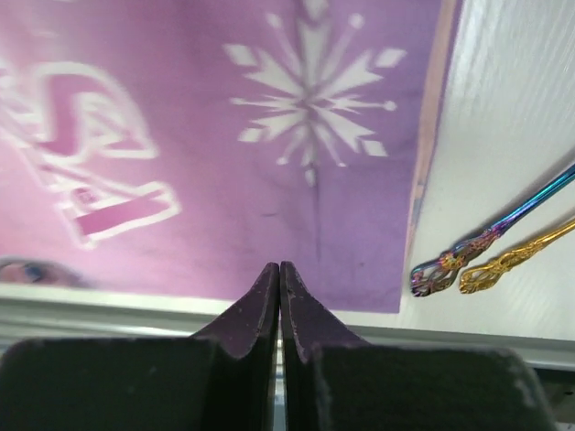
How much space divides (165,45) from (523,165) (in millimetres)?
155

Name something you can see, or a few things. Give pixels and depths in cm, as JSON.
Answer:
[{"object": "cutlery", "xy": [449, 263], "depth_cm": 19.9}]

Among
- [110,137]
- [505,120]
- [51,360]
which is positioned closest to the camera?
[51,360]

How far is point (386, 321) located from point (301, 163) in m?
0.143

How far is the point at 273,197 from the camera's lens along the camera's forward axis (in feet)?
0.593

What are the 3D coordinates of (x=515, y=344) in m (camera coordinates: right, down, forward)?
(0.160, 0.091, 0.248)

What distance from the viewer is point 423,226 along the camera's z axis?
0.183m

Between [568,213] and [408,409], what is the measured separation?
0.184 m

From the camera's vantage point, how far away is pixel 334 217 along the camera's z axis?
184mm

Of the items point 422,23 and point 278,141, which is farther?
point 278,141

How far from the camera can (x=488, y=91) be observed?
0.134 meters

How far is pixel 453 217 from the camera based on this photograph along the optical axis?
0.582 ft

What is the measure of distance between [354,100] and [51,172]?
0.535 ft

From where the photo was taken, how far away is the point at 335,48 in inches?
5.07

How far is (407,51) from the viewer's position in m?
0.127

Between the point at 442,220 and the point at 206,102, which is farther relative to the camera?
the point at 442,220

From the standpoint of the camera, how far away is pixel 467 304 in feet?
0.732

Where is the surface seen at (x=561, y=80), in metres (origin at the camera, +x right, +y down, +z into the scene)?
(0.099, -0.049, 0.128)
